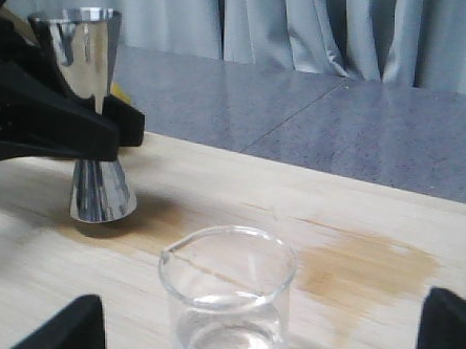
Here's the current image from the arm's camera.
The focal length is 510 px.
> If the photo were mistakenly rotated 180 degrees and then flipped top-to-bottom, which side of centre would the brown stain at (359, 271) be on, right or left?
Left.
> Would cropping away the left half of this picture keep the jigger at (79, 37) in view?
No.
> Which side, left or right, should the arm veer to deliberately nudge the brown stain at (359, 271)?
Right.
